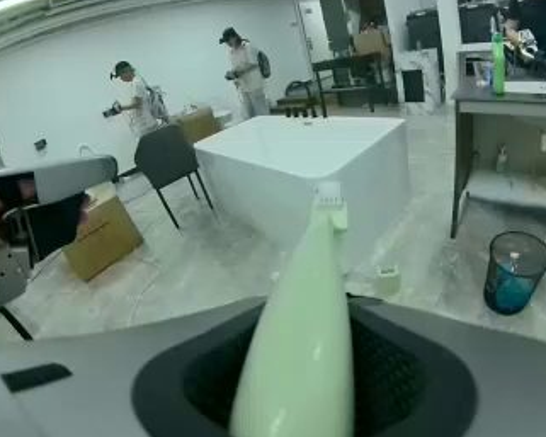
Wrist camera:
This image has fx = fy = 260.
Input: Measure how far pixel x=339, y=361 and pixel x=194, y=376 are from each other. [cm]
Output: It comes to 4 centimetres.
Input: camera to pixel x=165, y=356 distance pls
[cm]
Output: I'd estimate 7 centimetres.
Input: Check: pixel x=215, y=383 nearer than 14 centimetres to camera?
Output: Yes
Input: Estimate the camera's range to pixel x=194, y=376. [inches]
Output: Maybe 3 inches.
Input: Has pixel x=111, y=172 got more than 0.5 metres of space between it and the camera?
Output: No
